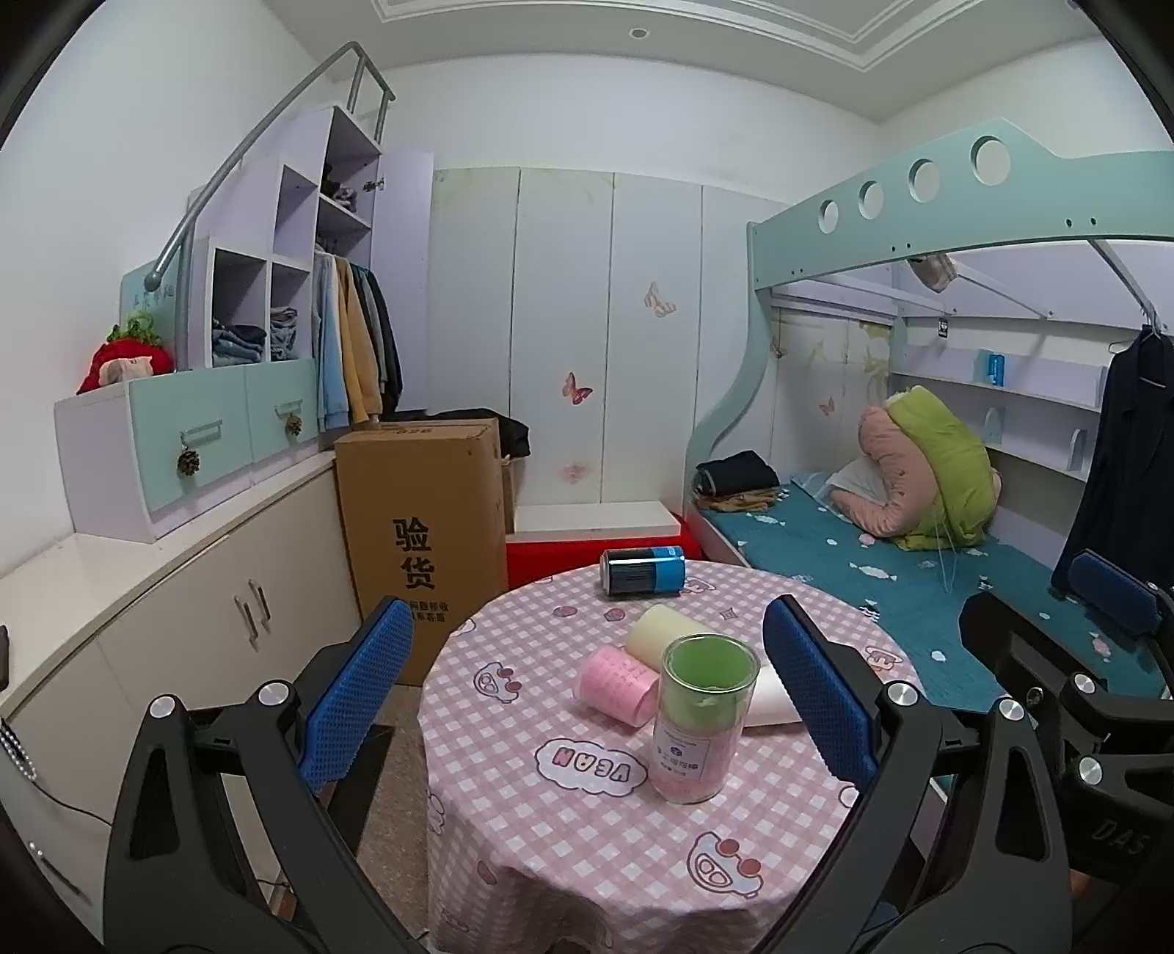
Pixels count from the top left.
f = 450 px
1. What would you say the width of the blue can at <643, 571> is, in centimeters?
7.2 centimeters
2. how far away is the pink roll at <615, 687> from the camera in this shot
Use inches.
14.4 inches
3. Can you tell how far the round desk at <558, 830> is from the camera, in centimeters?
25.8 centimeters
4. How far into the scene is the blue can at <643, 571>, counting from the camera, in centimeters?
59.2 centimeters
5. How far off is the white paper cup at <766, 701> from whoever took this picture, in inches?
13.2 inches
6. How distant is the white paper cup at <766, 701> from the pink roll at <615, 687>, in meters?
0.135 meters
